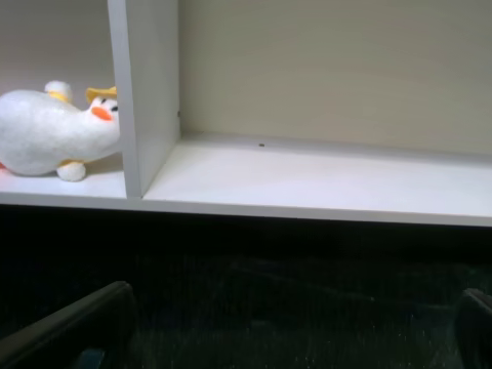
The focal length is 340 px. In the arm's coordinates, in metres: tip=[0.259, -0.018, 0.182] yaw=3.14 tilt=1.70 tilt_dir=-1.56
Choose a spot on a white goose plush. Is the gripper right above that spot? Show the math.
White goose plush: pixel (45, 132)
Spot straight below the gripper: below the picture
Offset right in the picture: about -0.225 m
Offset up in the picture: about 0.183 m
Picture right, in the arm's axes = (cos(yaw), sin(yaw)) = (cos(3.14), sin(3.14)) = (-1.000, 0.002)
Picture up, in the arm's axes = (-sin(yaw), cos(yaw)) = (-0.002, -1.000)
Move = offset right * picture right + offset up * picture up = -0.225 * (-1.000, 0.002) + 0.183 * (-0.002, -1.000) = (0.225, -0.183) m
Goal = tip + move = (0.259, -0.018) + (0.225, -0.183) = (0.484, -0.201) m
Length of the move = sqrt(0.225^2 + (-0.183)^2) = 0.290 m
Lined up (within 0.02 m)? 0.290 >= 0.02, so no
